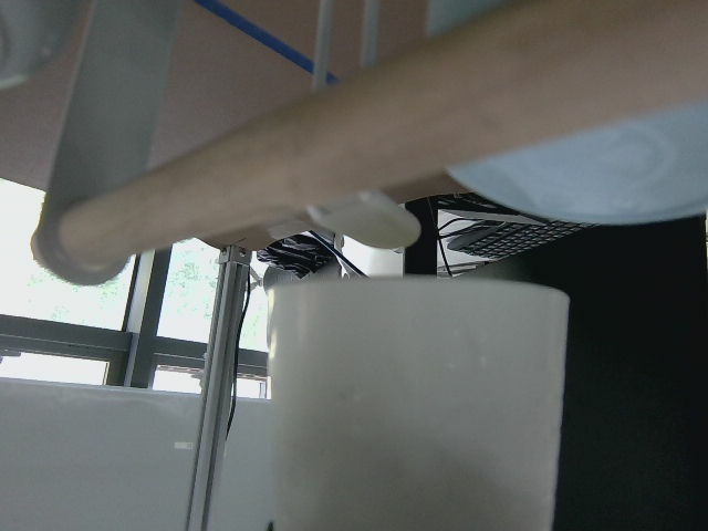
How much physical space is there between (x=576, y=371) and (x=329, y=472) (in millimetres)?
404

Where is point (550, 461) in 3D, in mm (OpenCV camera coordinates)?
(38, 38, 99)

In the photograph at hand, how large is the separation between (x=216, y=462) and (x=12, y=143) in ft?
1.391

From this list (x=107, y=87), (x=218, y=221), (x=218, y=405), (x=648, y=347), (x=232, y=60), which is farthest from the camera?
(x=218, y=405)

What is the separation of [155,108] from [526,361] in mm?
104

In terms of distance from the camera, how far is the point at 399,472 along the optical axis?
8.5 cm

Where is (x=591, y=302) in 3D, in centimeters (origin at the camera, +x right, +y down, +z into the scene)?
(20.5, 3.4, 44.5)

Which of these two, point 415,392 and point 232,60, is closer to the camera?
point 415,392

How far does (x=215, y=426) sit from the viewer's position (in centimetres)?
64.4

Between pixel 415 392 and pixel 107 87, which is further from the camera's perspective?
pixel 107 87

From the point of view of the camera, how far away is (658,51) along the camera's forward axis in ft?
0.151

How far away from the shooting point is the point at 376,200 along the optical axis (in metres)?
0.114

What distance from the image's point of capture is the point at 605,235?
45.0 centimetres

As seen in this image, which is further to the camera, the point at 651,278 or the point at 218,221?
the point at 651,278

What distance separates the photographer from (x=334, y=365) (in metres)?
0.088

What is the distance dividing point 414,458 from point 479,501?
0.014 m

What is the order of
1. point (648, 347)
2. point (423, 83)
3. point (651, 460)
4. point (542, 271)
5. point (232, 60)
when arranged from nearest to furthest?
point (423, 83) < point (232, 60) < point (651, 460) < point (648, 347) < point (542, 271)

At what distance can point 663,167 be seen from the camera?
0.080 m

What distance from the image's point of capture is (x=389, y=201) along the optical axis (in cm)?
11.8

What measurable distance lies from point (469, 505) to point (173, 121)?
38.4 cm

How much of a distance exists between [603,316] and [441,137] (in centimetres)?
43.2

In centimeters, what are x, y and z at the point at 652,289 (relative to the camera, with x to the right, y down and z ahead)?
(23.0, 2.0, 39.6)

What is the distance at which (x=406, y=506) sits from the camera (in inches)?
3.34
